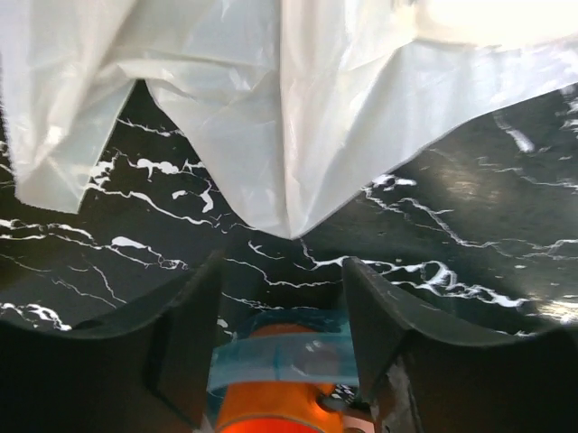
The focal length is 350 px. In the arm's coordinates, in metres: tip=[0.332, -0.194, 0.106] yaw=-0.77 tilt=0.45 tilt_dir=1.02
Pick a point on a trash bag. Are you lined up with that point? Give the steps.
Trash bag: at (305, 142)
Spot straight below the gripper: (302, 193)
Gap right in the picture: about 0.001 m
Gap up in the picture: about 0.034 m
Picture right, in the arm's axes = (cos(yaw), sin(yaw)) = (cos(-0.77), sin(-0.77)) = (0.718, -0.696)
Picture up, in the arm's axes = (-sin(yaw), cos(yaw)) = (0.696, 0.718)
Move = gap right * picture right + gap up * picture up = 0.001 * (0.718, -0.696) + 0.034 * (0.696, 0.718) = (0.024, 0.024) m
New position = tip + move = (0.332, -0.194) + (0.024, 0.024) = (0.356, -0.170) m
Length of the move = sqrt(0.024^2 + 0.024^2) = 0.034 m
Lined up (within 0.02 m)? 0.034 >= 0.02, so no
